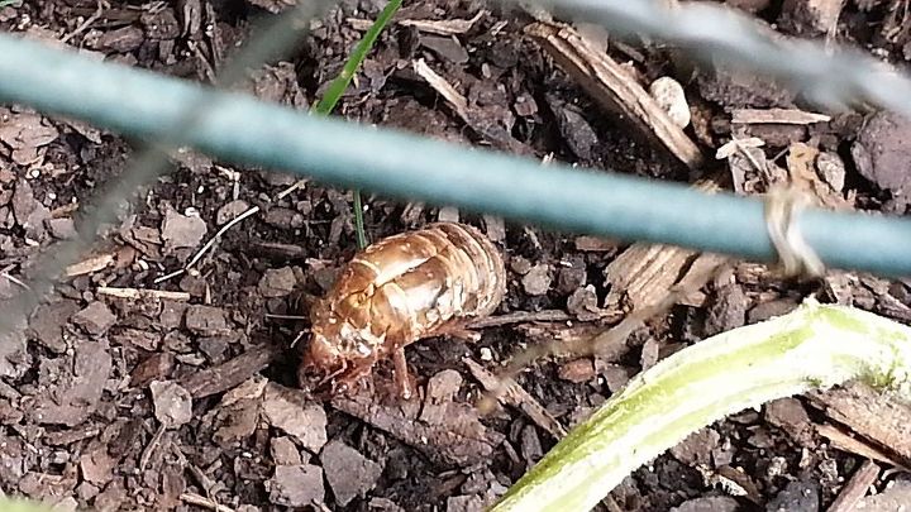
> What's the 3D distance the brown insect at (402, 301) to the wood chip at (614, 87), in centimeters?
3.9
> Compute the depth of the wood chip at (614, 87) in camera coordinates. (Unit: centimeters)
24.2
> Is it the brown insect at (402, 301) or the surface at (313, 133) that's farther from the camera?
brown insect at (402, 301)
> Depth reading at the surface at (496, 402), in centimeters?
23.4
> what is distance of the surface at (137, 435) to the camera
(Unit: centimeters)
23.2
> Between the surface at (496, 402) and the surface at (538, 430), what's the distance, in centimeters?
0.6
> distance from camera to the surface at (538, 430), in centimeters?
23.2
